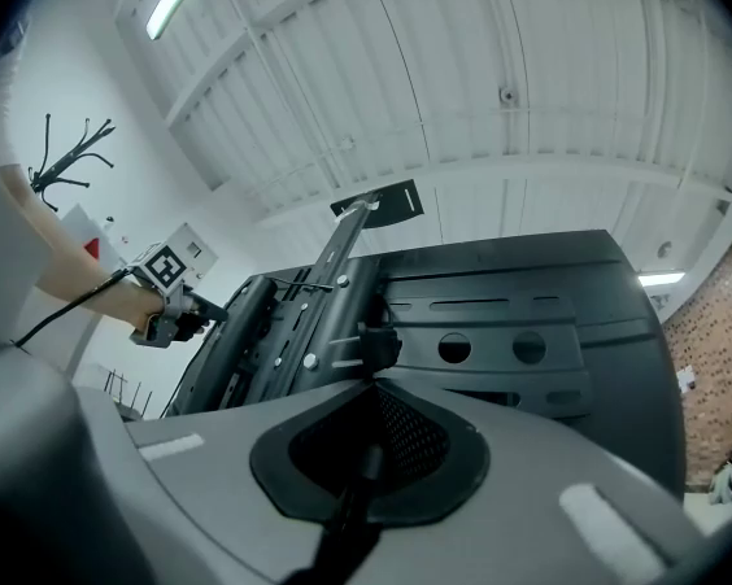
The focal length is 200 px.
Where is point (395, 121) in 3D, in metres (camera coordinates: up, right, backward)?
(1.193, 0.193, -1.081)

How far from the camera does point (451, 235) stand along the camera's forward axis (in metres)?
1.746

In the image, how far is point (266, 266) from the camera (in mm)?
2240

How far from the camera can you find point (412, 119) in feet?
3.425

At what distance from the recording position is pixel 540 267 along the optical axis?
0.252 m

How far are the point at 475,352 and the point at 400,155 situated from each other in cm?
157.4

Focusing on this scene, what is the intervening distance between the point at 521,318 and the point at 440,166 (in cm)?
148.0

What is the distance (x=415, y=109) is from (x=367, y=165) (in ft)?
1.857

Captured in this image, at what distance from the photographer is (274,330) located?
0.994 feet

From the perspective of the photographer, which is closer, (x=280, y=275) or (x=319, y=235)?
(x=280, y=275)

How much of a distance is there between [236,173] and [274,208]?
0.575 metres

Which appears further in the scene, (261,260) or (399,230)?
(261,260)

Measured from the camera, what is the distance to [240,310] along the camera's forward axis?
302mm

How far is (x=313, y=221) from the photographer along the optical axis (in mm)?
2043

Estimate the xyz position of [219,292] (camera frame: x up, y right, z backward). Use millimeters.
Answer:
(-12, -1441, -1696)

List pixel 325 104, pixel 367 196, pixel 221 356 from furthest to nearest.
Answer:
pixel 325 104 → pixel 367 196 → pixel 221 356

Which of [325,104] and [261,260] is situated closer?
[325,104]

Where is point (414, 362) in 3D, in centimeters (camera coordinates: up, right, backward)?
(-6.7, 4.6, -17.7)

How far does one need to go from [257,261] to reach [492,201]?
2.465 meters

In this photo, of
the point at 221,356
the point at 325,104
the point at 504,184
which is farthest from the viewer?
the point at 504,184

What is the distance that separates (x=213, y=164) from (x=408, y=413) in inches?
108.29

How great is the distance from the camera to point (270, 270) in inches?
91.13

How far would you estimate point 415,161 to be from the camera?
128.9 cm
